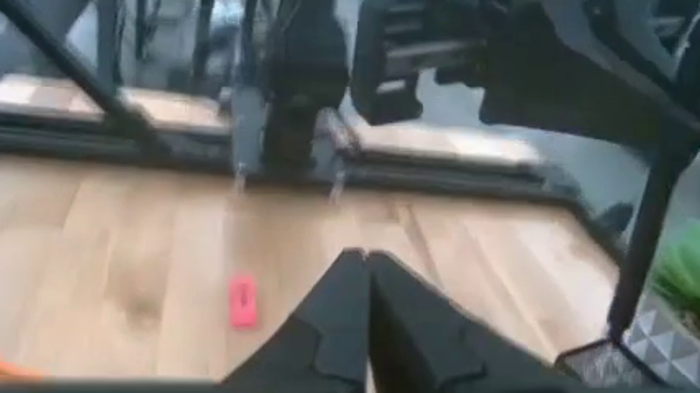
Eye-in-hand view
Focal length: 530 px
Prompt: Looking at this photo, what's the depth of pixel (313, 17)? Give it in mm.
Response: 508 millimetres

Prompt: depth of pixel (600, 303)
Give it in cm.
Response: 54.2 centimetres

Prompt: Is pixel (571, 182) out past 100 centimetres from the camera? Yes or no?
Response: no

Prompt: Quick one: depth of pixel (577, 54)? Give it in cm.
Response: 21.0 centimetres

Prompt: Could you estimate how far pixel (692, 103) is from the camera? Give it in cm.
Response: 20.4 centimetres

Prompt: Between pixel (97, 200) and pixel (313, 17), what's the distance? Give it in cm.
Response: 27.0 centimetres

